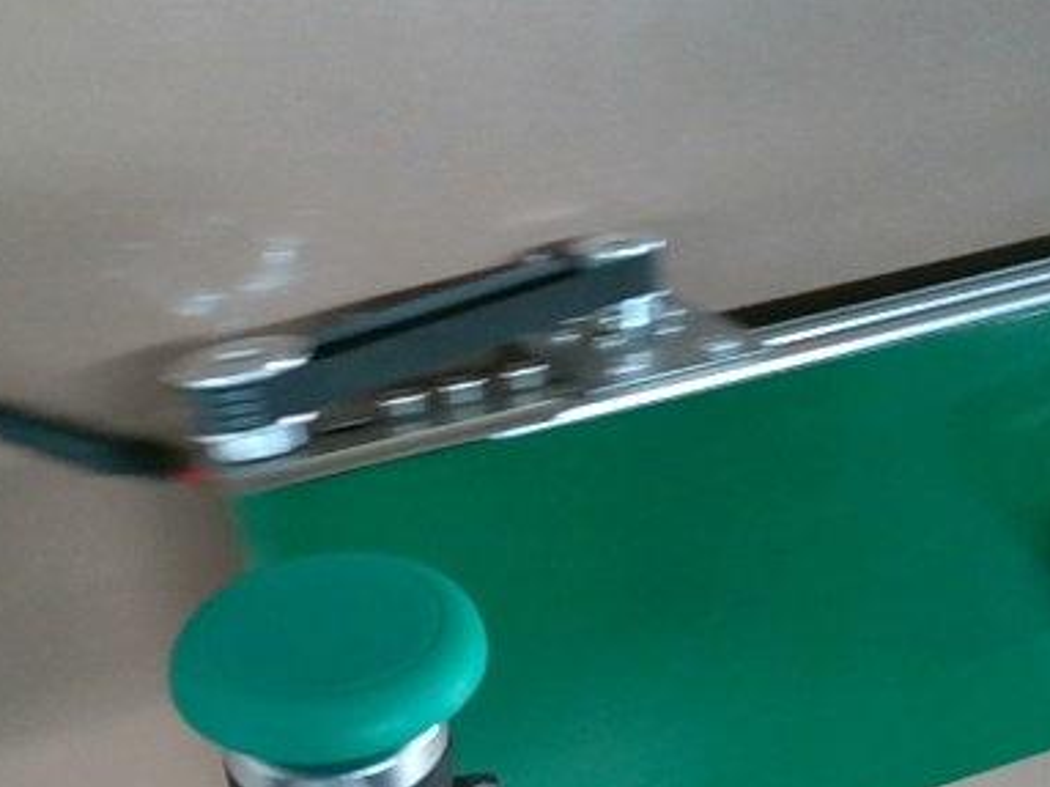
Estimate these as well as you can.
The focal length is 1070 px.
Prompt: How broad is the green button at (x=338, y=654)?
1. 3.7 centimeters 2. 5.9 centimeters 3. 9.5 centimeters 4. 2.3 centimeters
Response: 1. 3.7 centimeters

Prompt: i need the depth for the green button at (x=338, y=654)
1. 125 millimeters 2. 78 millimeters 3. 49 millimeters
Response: 1. 125 millimeters

